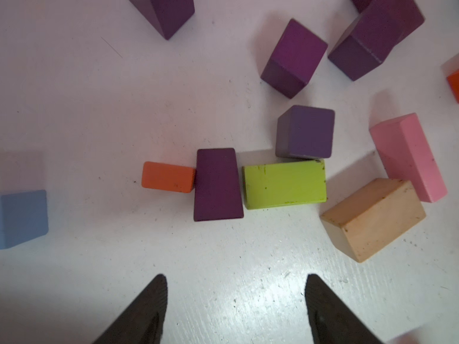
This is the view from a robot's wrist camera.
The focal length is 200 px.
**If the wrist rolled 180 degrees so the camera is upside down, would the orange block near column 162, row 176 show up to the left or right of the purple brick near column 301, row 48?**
right

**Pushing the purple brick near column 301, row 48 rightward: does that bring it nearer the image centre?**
no

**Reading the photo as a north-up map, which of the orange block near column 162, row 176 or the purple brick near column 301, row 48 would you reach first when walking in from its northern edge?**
the purple brick

